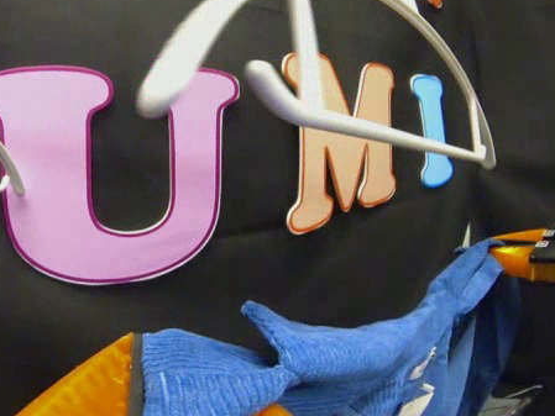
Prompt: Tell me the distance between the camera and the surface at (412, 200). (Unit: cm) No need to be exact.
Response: 86 centimeters

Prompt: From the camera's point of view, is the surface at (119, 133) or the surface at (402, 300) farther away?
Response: The surface at (402, 300)

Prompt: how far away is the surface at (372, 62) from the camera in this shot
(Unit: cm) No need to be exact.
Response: 73 centimeters

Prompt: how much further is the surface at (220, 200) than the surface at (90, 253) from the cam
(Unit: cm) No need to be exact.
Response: 10 centimeters

